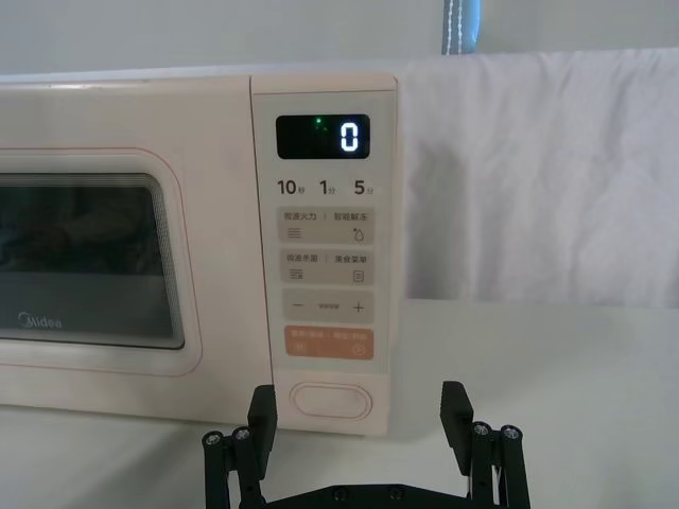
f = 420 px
Input: Let me know the length of the button. Give it in mm. Digits only.
Output: 58
Input: Report the depth value at the button. Give it in mm. Digits only.
Output: 294
